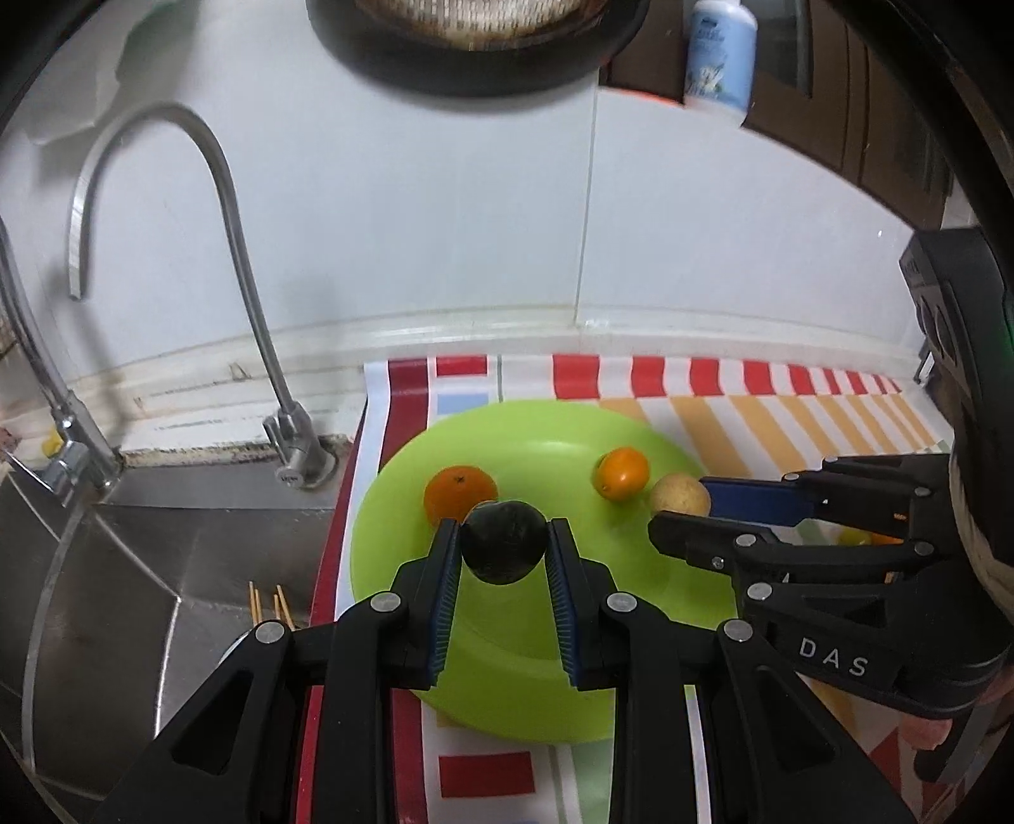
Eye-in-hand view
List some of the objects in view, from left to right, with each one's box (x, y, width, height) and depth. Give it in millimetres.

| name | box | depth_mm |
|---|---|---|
| curved metal faucet | [68, 103, 267, 385] | 241 |
| green plate | [350, 401, 385, 341] | 152 |

